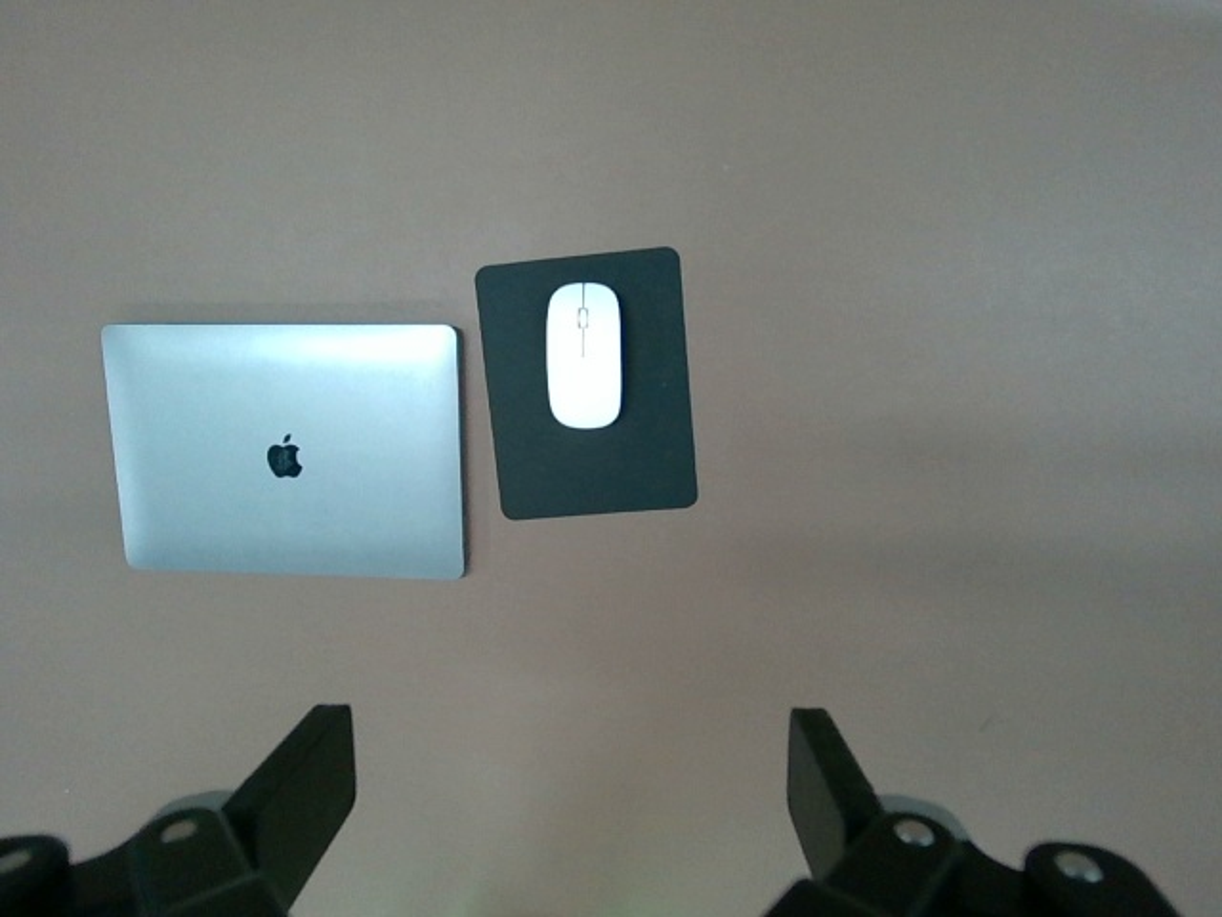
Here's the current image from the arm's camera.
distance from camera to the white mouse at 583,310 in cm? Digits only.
57.6
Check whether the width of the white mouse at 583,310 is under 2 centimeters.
Nope
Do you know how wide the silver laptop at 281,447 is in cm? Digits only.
21.1
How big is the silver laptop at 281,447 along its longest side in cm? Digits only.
30.6
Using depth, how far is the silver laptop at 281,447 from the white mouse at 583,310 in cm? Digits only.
28.1
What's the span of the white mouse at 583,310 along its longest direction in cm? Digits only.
11.3
